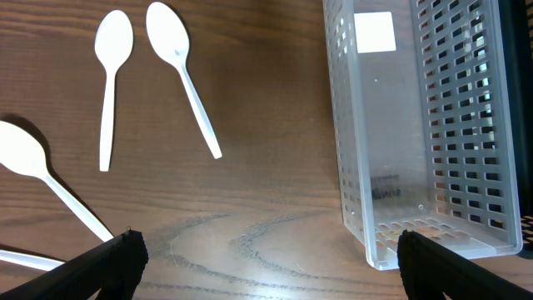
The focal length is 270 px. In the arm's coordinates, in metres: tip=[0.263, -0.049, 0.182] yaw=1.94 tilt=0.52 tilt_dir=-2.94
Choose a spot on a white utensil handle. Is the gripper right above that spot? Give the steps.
White utensil handle: at (201, 115)
Where the gripper would land: (249, 191)
Offset right in the image ≈ -0.053 m
Offset up in the image ≈ 0.081 m
Image right, in the arm's axes = (cos(yaw), sin(yaw)) = (cos(1.94), sin(1.94)) = (-0.361, 0.933)
Image up, in the arm's axes = (-sin(yaw), cos(yaw)) = (-0.933, -0.361)
Move = offset right × image right + offset up × image up = -0.053 × (-0.361, 0.933) + 0.081 × (-0.933, -0.361) = (-0.056, -0.079) m
Target = tip + move = (0.263, -0.049) + (-0.056, -0.079) = (0.207, -0.128) m
Distance to move = √((-0.056)² + (-0.079)²) = 0.097 m
Lined up (within 0.02 m)? 0.097 ≥ 0.02, so no
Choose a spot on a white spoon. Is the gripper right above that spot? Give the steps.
White spoon: at (165, 28)
Where the gripper would land: (249, 191)
Offset right in the image ≈ -0.092 m
Offset up in the image ≈ 0.172 m
Image right, in the arm's axes = (cos(yaw), sin(yaw)) = (cos(1.94), sin(1.94)) = (-0.361, 0.933)
Image up, in the arm's axes = (-sin(yaw), cos(yaw)) = (-0.933, -0.361)
Move = offset right × image right + offset up × image up = -0.092 × (-0.361, 0.933) + 0.172 × (-0.933, -0.361) = (-0.127, -0.148) m
Target = tip + move = (0.263, -0.049) + (-0.127, -0.148) = (0.136, -0.197) m
Distance to move = √((-0.127)² + (-0.148)²) = 0.195 m
Lined up (within 0.02 m)? 0.195 ≥ 0.02, so no
